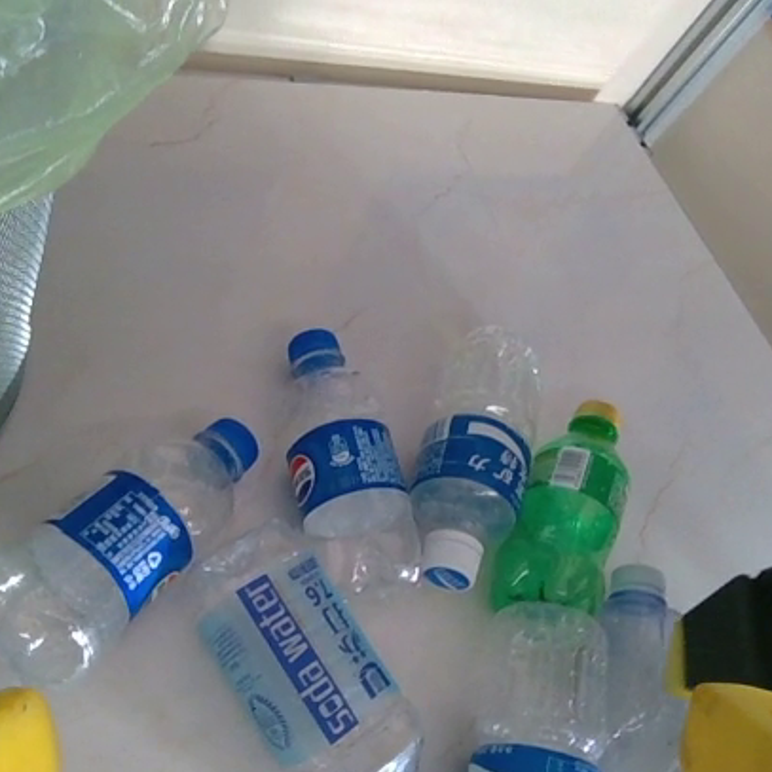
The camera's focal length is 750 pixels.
To be centred horizontally in the shot, must the blue label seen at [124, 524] move to the right or to the left?
Answer: right
which direction does the white-capped bottle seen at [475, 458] need to be dragged to reach the blue label, right or left?
Answer: left
If we drive the gripper forward 40 cm, do the fingertips go past the point where they'd be even with the white-capped bottle?
Answer: yes
